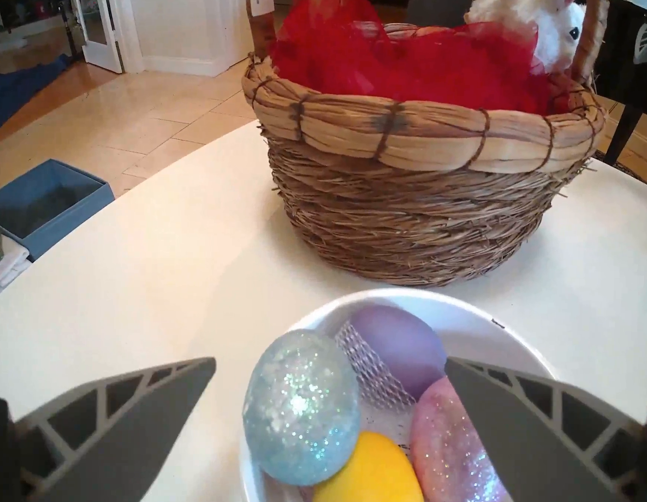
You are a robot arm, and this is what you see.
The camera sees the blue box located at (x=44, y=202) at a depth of 123.9cm.
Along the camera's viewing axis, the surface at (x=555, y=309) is 24.1cm out.
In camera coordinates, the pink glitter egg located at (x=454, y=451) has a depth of 12.1cm.
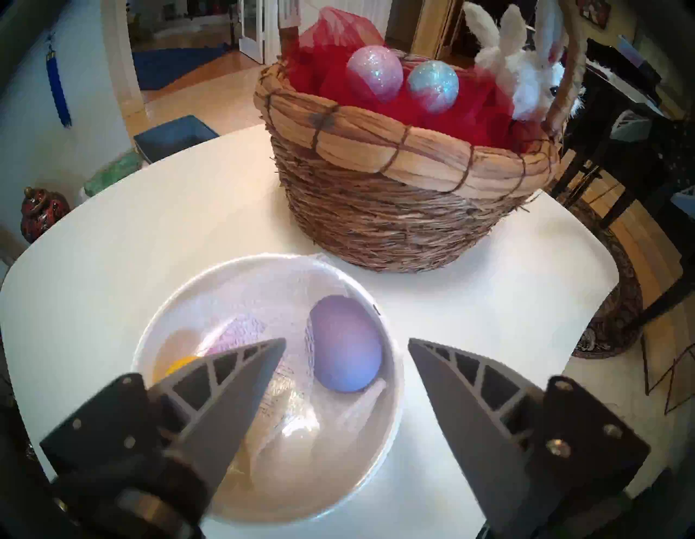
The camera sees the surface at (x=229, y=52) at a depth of 297.5cm.
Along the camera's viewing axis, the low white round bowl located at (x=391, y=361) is 14.0cm out.
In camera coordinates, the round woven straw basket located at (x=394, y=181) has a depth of 14.0cm.
